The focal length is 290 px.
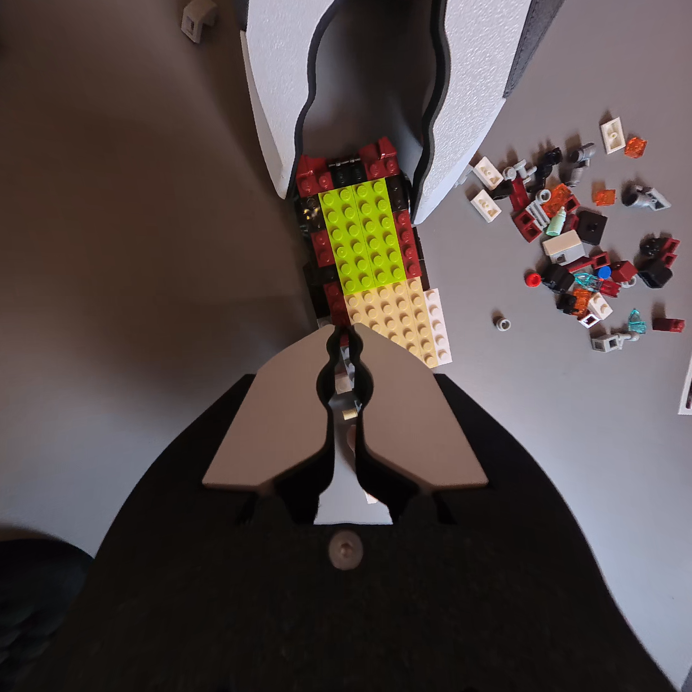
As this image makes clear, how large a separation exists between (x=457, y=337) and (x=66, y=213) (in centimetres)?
21.6

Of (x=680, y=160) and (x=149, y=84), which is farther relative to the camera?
(x=680, y=160)

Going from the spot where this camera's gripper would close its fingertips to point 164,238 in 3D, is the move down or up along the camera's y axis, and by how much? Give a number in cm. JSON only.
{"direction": "up", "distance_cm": 4.7}

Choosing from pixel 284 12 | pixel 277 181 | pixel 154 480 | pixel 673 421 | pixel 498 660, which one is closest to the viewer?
pixel 498 660

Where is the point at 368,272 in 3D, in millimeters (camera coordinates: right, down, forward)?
(11, -36, 142)

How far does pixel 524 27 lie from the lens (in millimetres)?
93

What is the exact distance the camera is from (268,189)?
0.152m

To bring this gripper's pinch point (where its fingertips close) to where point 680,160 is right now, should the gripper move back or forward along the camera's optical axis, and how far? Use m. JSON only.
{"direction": "forward", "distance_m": 0.027}

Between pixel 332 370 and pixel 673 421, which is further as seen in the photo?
pixel 673 421

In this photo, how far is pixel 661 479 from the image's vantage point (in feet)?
0.668

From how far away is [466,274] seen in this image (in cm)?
16.9

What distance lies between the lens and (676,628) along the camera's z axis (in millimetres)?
225

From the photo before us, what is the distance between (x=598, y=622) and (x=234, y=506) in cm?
6.4

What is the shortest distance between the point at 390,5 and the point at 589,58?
11.2cm

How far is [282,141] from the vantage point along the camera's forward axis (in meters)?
0.118

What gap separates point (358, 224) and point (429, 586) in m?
0.133

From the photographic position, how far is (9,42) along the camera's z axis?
0.132m

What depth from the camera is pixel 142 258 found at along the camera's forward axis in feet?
0.494

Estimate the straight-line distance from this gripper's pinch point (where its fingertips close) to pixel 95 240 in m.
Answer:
0.134

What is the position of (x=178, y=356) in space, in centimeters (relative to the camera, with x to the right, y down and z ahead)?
(-9.2, 0.6, 16.0)

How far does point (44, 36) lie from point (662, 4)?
314 millimetres

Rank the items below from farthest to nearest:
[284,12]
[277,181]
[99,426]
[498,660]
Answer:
1. [99,426]
2. [277,181]
3. [284,12]
4. [498,660]

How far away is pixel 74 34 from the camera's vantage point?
0.439ft

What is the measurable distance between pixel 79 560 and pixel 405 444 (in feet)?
0.698

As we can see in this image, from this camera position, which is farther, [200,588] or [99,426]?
[99,426]

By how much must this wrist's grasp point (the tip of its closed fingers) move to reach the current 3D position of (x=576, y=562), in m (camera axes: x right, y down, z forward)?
(0.041, 0.047, -0.093)

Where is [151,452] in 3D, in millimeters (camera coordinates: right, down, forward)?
(-111, 61, 165)
